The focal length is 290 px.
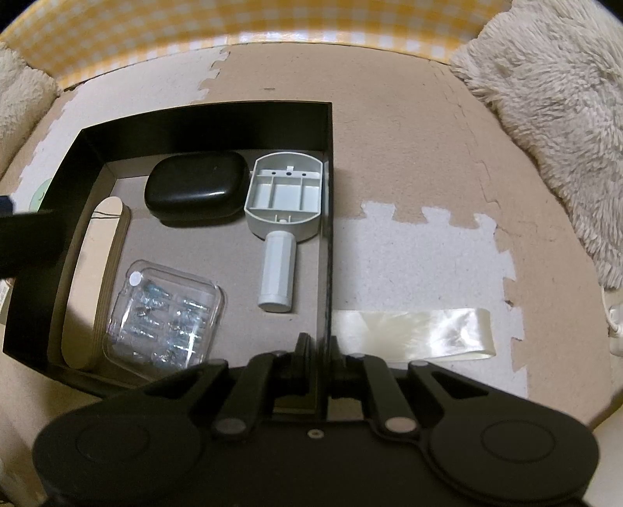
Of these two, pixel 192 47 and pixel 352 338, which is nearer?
pixel 352 338

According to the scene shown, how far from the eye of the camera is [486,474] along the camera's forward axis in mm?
36

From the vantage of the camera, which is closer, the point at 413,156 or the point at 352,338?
the point at 352,338

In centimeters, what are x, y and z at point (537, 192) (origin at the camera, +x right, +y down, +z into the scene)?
(23.0, -8.2, 23.3)

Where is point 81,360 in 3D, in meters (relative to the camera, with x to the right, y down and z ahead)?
(-0.164, 0.063, 0.142)

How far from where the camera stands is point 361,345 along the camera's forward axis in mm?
172

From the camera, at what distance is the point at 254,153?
0.20 metres

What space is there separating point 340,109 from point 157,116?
0.566ft

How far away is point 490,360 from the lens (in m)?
0.17

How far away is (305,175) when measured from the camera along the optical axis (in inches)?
7.72

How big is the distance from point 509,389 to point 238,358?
191 mm

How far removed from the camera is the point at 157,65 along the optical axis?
0.30 metres

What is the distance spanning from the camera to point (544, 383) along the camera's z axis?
0.17 metres

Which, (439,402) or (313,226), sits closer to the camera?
(439,402)

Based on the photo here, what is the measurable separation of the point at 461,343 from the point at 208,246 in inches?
7.20

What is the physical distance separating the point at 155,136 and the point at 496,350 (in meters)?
0.30

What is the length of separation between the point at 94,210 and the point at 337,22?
37.3cm

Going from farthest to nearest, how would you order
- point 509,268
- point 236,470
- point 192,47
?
point 192,47
point 509,268
point 236,470

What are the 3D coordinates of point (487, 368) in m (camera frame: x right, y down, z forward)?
(0.118, 0.069, 0.170)

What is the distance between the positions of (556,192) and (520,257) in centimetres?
12.0

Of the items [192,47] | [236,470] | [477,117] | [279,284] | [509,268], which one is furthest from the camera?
[192,47]

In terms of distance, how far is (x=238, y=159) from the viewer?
0.611 ft

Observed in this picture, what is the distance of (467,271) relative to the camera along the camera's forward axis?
0.643ft
